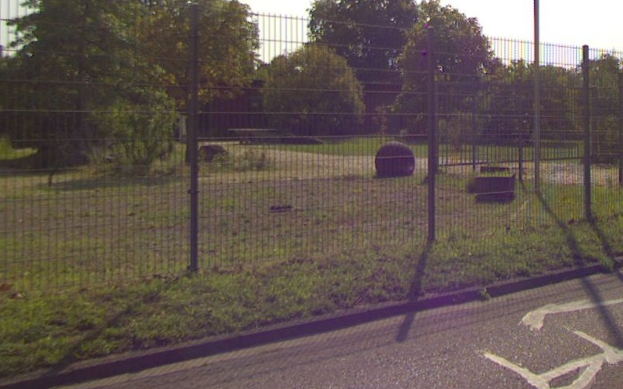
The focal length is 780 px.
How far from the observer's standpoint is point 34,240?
892cm

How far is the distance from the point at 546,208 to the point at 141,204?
6.18 m

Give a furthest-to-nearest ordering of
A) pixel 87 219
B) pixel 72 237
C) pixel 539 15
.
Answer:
pixel 539 15, pixel 87 219, pixel 72 237

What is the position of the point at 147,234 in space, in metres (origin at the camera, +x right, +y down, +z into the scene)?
(-1.83, 0.42, 9.28)

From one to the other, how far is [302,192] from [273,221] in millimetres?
3935

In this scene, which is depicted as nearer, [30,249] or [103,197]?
[30,249]

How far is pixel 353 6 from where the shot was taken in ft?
244

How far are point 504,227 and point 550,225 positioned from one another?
0.57 meters

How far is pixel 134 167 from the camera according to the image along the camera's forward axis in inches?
901

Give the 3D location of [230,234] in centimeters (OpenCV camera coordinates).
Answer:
(-87, 42, 906)

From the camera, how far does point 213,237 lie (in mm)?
8861

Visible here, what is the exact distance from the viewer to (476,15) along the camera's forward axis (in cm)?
4785

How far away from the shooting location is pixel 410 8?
2925 inches

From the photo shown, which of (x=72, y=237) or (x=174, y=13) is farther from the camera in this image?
(x=174, y=13)

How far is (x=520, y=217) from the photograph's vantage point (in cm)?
946

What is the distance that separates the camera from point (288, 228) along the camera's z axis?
9.48m

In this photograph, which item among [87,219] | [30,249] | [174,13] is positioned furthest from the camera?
[174,13]

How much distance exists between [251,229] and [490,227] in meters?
2.84

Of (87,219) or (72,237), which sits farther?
(87,219)

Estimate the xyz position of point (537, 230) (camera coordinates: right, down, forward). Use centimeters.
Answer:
(237, 36, 797)

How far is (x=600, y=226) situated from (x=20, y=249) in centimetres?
597

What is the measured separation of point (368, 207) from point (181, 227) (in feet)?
9.76

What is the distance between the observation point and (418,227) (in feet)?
29.6
